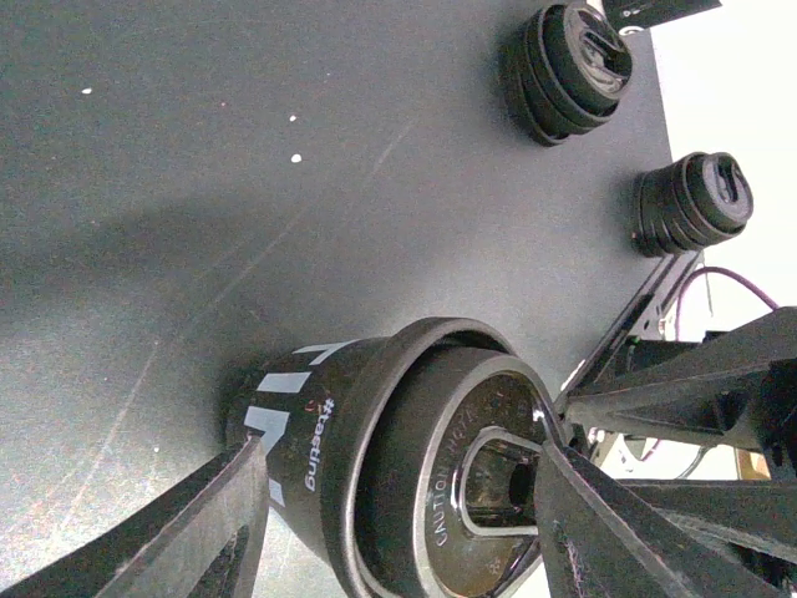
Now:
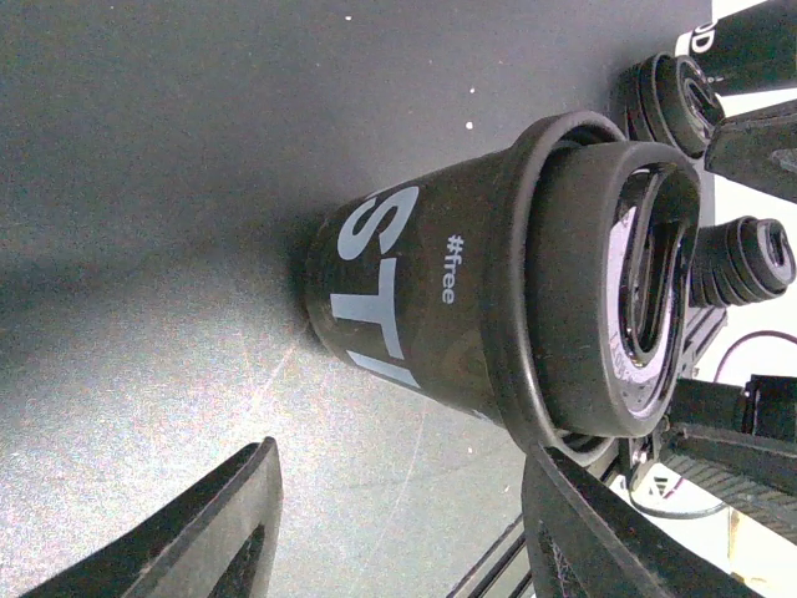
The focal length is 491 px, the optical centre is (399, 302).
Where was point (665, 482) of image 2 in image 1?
[641, 442]
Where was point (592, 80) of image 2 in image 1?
[468, 54]
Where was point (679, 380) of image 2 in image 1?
[635, 345]
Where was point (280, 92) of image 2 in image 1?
[7, 202]
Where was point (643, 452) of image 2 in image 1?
[601, 428]
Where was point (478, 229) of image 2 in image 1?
moved
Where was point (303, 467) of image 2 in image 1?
hidden
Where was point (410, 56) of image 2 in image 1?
[191, 106]
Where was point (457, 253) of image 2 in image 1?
moved
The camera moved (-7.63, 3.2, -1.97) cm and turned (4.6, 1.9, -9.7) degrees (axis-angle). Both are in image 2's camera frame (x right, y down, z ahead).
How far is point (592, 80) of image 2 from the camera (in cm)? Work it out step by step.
In image 1: (468, 54)
Lens distortion: small
Without the rotation = (468, 54) rotated by (-4.6, -1.9, 9.7) degrees = (485, 116)
Shift in x = 485 - 592 = -107 px
Pixels from centre = 485 - 399 = 86 px
Depth = (focal length * move right - pixels from centre * move ahead) / shift = (491 * (-7.63) - 86 * (-1.97)) / (-107) = (-3746.33 - (-169.42)) / (-107) = -3576.91 / (-107) = 33.4 cm
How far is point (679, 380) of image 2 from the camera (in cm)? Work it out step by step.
In image 1: (635, 345)
Lens distortion: small
Without the rotation = (635, 345) rotated by (-4.6, -1.9, 9.7) degrees = (604, 422)
Shift in x = 604 - 679 = -75 px
Pixels from centre = 604 - 399 = 205 px
Depth = (focal length * move right - pixels from centre * move ahead) / shift = (491 * (-7.63) - 205 * (-1.97)) / (-75) = (-3746.33 - (-403.85)) / (-75) = -3342.48 / (-75) = 44.6 cm
